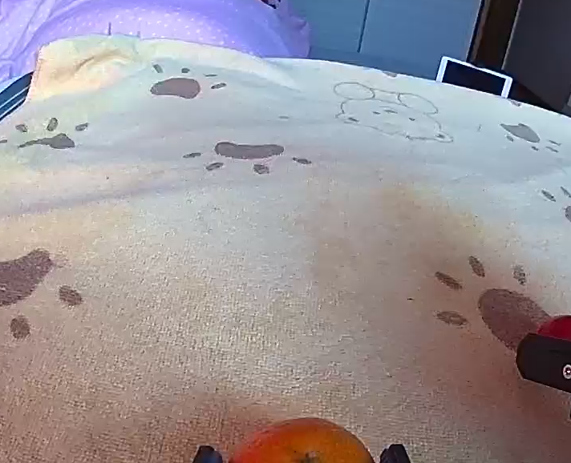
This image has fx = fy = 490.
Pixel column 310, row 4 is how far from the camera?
Around 346.8 cm
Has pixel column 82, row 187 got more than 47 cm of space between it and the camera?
Nope
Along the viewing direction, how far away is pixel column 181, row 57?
Around 45.1 cm
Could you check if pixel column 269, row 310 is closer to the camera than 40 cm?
Yep
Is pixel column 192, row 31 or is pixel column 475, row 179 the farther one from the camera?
Pixel column 192, row 31
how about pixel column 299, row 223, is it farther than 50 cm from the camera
Nope
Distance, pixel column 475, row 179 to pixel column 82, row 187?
Around 24.8 cm
